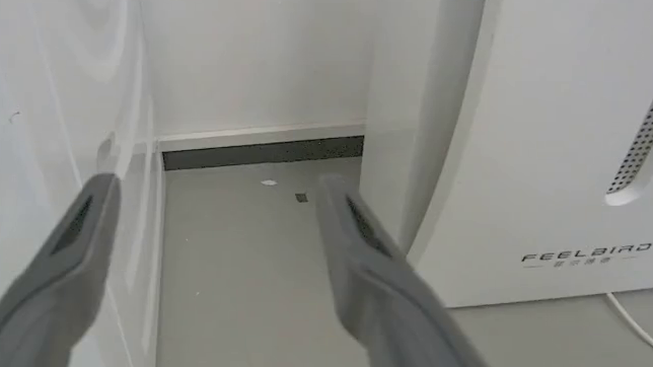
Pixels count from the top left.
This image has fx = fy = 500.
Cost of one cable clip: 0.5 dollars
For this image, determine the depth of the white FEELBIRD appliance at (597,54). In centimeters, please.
around 44.2 cm

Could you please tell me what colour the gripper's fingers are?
The gripper's fingers are grey.

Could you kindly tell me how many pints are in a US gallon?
There are eight US pints in a US gallon.

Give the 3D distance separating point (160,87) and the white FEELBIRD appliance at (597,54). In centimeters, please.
around 58.2 cm

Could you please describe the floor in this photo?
It is a plain grey floor with a few small bits of debris on it.

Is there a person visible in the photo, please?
No, there is no person visible in the photo.

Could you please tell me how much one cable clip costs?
0.5 dollars

